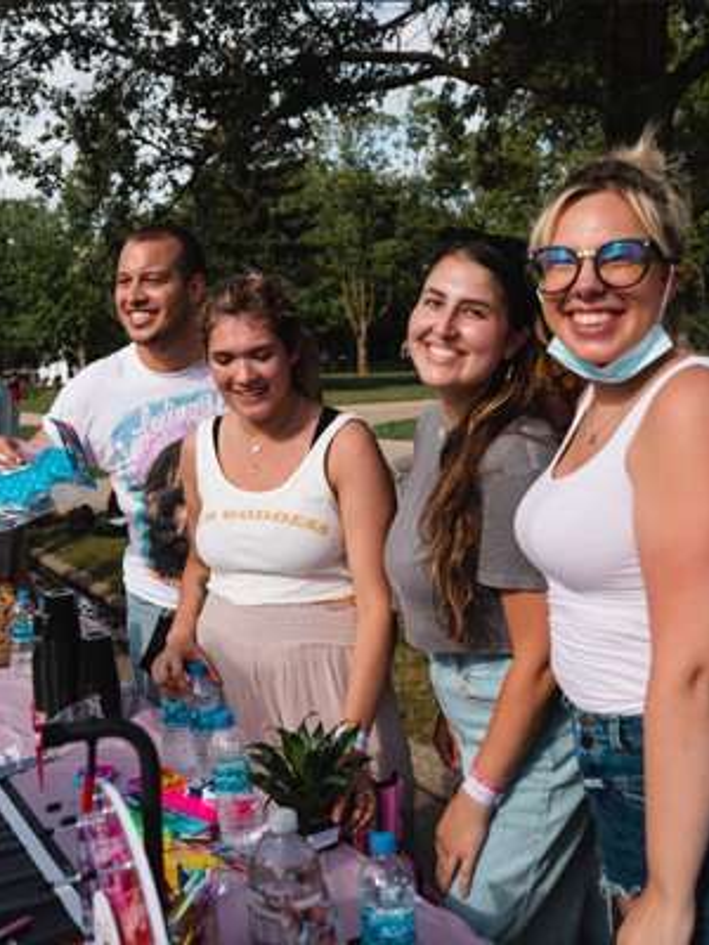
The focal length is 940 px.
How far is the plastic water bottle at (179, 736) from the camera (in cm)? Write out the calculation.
Edges: (175, 697), (180, 775)
Physical span ≈ 21.0 cm
Span in the image = √((180 - 175)² + (775 - 697)²) = 78 px
Distance from the camera = focal length × physical span / span in the image = 940 × 21.0 / 78 = 253.1 cm
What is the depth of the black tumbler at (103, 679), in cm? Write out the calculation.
Edges: (99, 630), (104, 717)
Physical span ≈ 23.0 cm
Span in the image = √((104 - 99)² + (717 - 630)²) = 87 px
Distance from the camera = focal length × physical span / span in the image = 940 × 23.0 / 87 = 248.5 cm
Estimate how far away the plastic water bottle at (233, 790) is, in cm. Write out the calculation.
Edges: (224, 708), (246, 852)
Physical span ≈ 31.0 cm
Span in the image = √((246 - 224)² + (852 - 708)²) = 146 px
Distance from the camera = focal length × physical span / span in the image = 940 × 31.0 / 146 = 199.6 cm
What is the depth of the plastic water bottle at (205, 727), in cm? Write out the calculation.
Edges: (204, 665), (207, 779)
Physical span ≈ 30.4 cm
Span in the image = √((207 - 204)² + (779 - 665)²) = 114 px
Distance from the camera = focal length × physical span / span in the image = 940 × 30.4 / 114 = 250.7 cm
